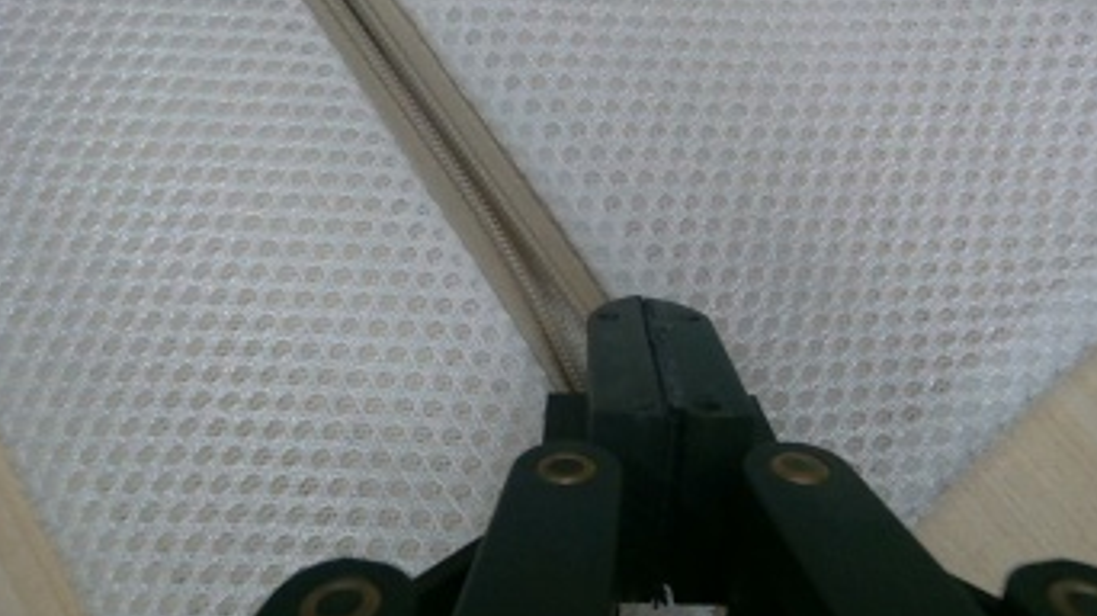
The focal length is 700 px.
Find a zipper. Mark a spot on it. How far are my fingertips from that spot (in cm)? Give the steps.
Where the fingertips would meet: pixel (637, 357), depth ≈ 11.2 cm
Zipper: pixel (434, 139), depth ≈ 13.3 cm
Forward = object depth − fingertip depth = 13.3 − 11.2 = 2.1 cm
Right of the fingertips ≈ -3.7 cm
Down from the fingertips ≈ -4.0 cm
Distance = √(forward² + right² + down²) = √(2.1² + (-3.7)² + (-4.0)²) = 5.8 cm
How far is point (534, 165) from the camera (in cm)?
13.3
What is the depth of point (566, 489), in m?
0.069
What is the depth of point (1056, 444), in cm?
11.9
